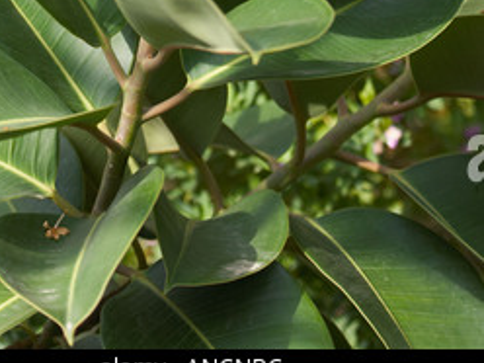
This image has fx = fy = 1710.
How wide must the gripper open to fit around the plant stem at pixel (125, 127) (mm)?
11 millimeters
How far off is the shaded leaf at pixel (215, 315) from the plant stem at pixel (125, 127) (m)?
0.109 meters
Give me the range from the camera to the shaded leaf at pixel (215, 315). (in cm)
89.9 centimeters
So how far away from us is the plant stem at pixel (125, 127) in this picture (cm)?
90.4 centimeters
